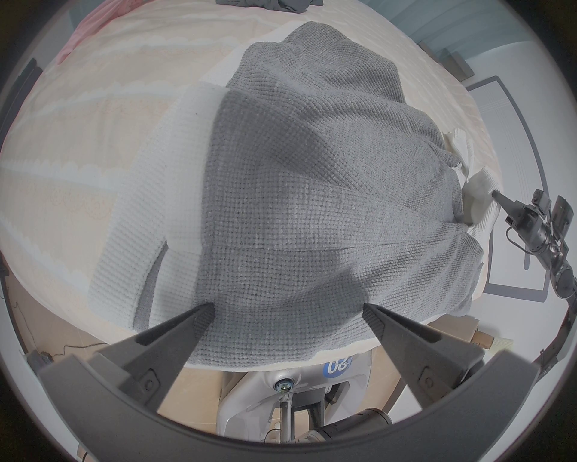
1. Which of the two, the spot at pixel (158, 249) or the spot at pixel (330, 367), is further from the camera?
the spot at pixel (330, 367)
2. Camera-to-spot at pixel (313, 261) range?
9.6 cm
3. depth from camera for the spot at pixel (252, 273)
8.8 cm
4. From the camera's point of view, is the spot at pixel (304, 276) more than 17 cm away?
no
